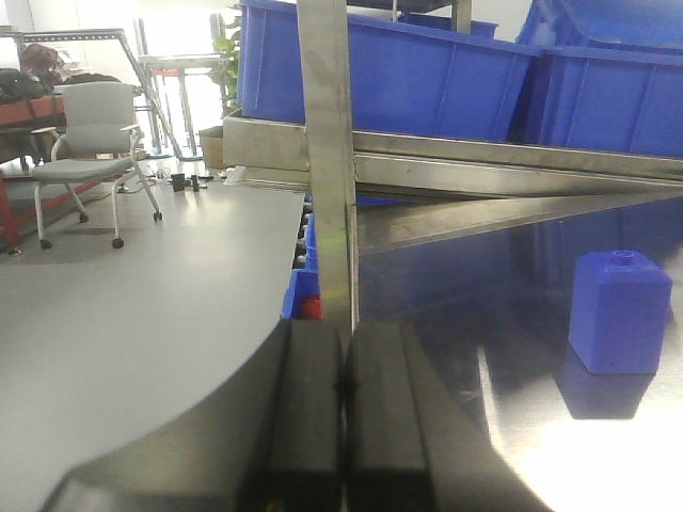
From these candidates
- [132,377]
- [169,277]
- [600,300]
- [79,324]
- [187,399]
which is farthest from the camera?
[169,277]

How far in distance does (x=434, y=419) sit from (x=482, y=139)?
0.835m

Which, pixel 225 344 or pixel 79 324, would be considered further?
pixel 79 324

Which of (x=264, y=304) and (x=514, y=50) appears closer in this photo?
(x=514, y=50)

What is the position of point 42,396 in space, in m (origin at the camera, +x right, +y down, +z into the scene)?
(-0.835, 0.483, 1.561)

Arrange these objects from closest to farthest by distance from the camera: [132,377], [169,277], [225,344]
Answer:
[132,377]
[225,344]
[169,277]

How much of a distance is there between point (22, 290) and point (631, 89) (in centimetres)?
239.7

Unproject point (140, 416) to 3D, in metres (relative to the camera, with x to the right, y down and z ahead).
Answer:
(-0.507, 0.502, 1.443)

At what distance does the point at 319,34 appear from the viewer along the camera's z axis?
671 millimetres

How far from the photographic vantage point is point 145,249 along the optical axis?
2.720 m

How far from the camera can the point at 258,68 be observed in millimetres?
777

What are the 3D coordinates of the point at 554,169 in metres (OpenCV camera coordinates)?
(0.335, -0.093, 0.785)

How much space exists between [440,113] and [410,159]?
13.9 centimetres

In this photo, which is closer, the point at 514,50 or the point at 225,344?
the point at 514,50

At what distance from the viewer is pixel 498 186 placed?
2.494ft

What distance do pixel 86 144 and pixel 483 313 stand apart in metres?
3.101

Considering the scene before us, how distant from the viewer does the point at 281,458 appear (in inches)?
2.91

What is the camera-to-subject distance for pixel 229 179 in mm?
779

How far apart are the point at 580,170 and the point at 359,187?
0.331 metres

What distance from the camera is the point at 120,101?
3146 mm

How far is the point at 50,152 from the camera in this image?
125.96 inches

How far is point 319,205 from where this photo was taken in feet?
2.284

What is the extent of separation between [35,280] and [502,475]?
272.5cm
